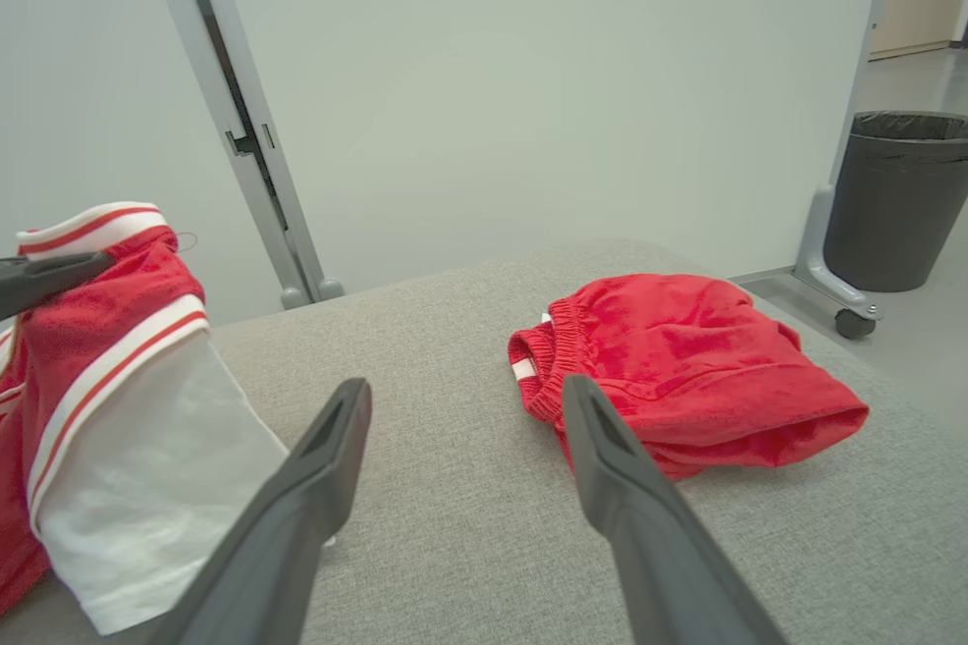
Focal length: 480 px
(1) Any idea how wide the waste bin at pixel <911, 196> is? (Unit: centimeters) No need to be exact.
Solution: roughly 24 cm
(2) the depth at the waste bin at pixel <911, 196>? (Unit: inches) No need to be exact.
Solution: roughly 35 in
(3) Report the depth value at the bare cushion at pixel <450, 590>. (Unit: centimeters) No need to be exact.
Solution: roughly 24 cm
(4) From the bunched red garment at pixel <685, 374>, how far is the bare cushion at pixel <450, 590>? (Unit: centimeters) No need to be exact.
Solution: roughly 17 cm
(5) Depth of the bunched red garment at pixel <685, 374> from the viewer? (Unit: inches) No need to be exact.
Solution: roughly 10 in
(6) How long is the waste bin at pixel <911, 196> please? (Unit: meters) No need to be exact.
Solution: roughly 0.37 m
